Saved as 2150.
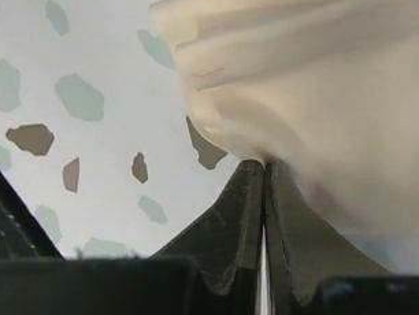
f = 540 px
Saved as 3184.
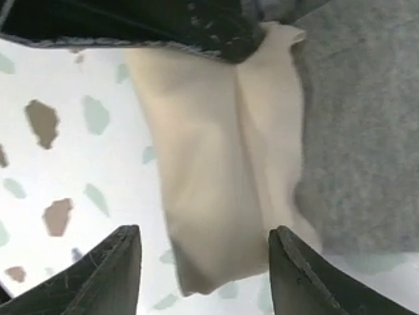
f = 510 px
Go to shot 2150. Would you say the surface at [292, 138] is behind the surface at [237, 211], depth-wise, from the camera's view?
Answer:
yep
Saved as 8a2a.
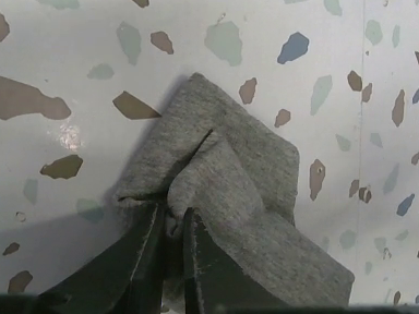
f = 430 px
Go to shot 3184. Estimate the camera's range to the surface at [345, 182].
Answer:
It's roughly 16.3 cm from the lens.
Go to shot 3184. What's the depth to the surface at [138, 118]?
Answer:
The surface at [138, 118] sits about 18.9 cm away.
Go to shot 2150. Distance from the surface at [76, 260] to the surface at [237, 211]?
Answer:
About 6.9 cm apart.
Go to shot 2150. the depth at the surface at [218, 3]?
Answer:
I'd estimate 14.6 cm.
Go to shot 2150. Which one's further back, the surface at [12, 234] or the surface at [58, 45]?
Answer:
The surface at [12, 234], I'd say.
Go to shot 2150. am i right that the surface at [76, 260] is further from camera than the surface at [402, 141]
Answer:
nope
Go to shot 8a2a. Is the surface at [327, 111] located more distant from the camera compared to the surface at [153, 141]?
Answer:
yep
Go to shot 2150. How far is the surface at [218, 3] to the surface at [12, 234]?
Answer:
~12.3 cm
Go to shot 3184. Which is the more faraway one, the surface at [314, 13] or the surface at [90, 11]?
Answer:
The surface at [314, 13] is the more distant one.
